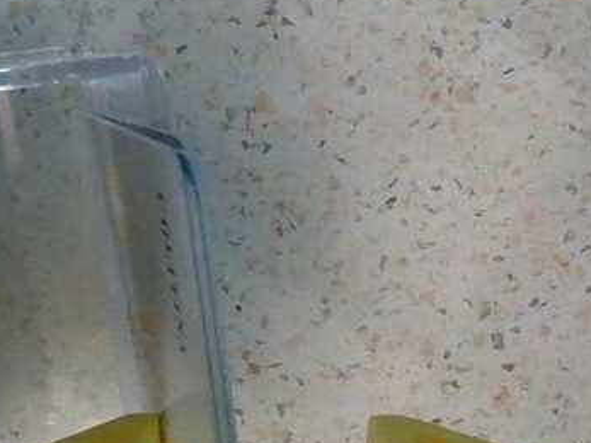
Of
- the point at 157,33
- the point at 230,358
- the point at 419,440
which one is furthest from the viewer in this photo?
the point at 230,358

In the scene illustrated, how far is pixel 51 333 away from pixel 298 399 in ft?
0.20

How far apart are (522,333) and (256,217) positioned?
0.07 meters

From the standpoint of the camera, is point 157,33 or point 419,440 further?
point 157,33

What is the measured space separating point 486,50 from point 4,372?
130 millimetres

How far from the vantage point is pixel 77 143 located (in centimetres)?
13.9

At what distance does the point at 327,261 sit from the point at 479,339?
4.3 centimetres

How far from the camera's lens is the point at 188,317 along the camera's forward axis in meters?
0.07

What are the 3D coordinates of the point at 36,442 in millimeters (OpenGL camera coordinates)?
(-61, -52, -155)

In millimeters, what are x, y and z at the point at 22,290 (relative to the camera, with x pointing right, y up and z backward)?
(-61, -15, -146)

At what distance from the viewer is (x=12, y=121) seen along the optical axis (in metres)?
0.14

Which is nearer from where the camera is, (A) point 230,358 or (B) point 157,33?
(B) point 157,33

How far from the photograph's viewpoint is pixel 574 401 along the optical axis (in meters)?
0.17

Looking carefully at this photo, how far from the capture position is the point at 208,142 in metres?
0.14

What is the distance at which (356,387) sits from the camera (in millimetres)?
163

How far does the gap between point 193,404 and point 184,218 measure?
24 mm

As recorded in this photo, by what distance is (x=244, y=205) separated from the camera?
0.485 feet

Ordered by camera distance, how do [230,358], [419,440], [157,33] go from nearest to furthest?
[419,440]
[157,33]
[230,358]

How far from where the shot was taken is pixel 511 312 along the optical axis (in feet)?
0.54

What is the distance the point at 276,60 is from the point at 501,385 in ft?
0.32

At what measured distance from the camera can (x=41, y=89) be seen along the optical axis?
13.5cm

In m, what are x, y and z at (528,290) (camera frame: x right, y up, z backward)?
(0.055, -0.016, -0.162)

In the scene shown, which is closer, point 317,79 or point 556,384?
point 317,79
